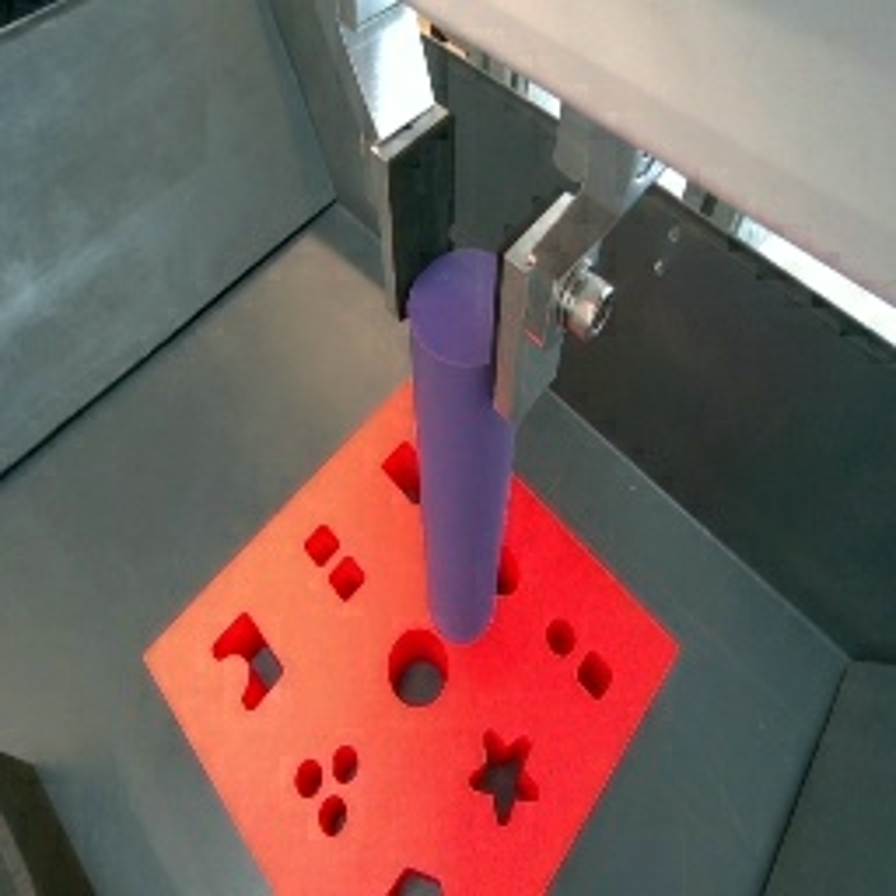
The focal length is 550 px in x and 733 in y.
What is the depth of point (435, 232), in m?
0.153
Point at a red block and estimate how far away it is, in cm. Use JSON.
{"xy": [351, 747], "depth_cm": 30.8}
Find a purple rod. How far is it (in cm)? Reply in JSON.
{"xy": [463, 442], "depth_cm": 16.3}
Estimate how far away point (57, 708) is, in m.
0.361
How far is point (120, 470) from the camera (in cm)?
43.6
